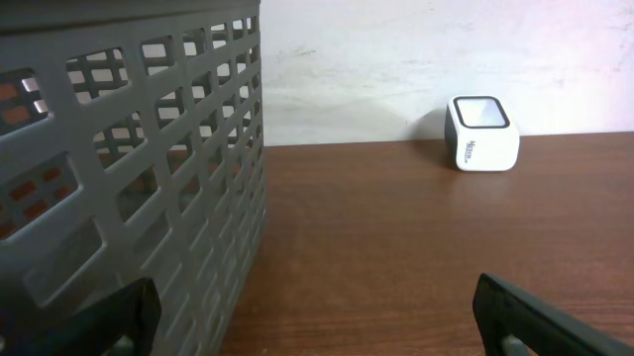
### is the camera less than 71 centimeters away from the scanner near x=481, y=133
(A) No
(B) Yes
(B)

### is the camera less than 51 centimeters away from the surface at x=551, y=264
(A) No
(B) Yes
(B)

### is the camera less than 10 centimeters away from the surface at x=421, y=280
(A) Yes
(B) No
(B)

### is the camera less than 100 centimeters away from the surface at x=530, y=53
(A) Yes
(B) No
(A)

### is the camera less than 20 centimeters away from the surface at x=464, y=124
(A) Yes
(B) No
(B)

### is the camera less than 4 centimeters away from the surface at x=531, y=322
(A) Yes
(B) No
(B)

